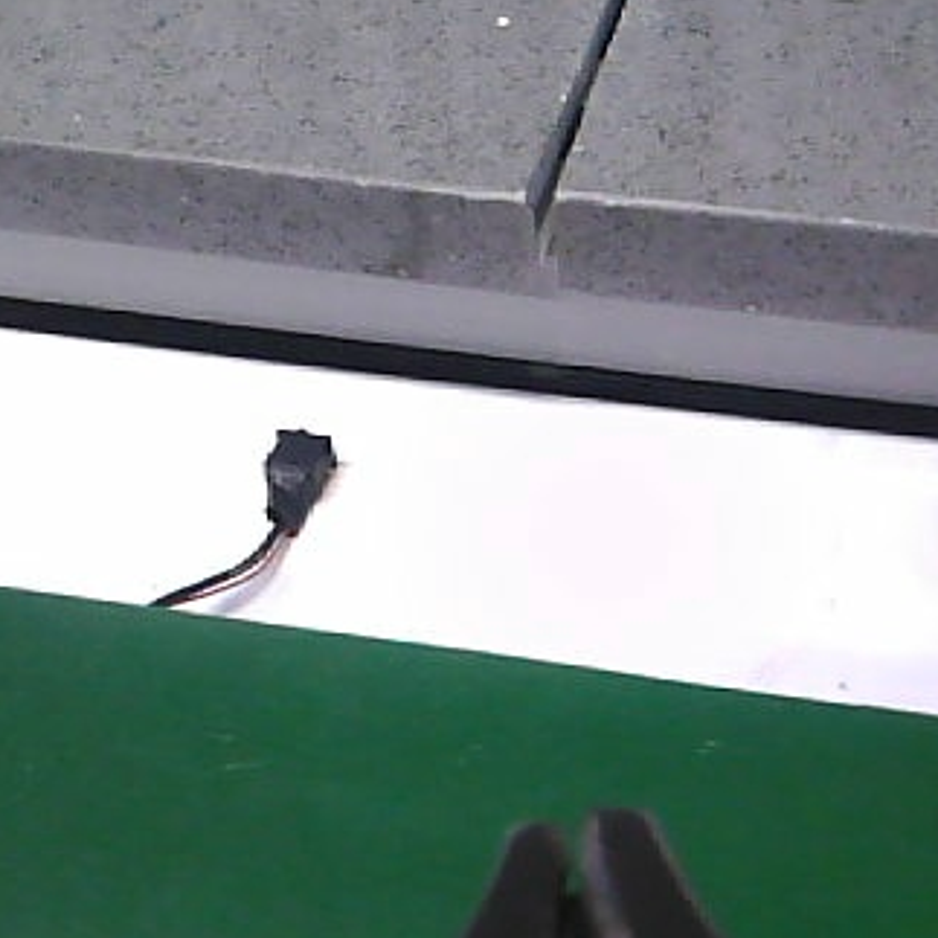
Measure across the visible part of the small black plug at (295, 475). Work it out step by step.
Physical size ≈ 3.8 cm
Edges: (273, 525), (315, 433)
Size in the image = √((315 − 273)² + (525 − 433)²) = 101 px
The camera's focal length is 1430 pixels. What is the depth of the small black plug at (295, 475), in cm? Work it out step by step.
Distance = focal length × physical size ÷ size in the image = 1430 × 3.8 ÷ 101 = 53.8 cm
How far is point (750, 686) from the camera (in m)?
0.450
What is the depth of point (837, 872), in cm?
33.1
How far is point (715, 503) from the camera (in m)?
0.504
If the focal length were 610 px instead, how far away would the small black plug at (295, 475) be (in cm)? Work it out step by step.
Distance = focal length × physical size ÷ size in the image = 610 × 3.8 ÷ 101 = 23.0 cm
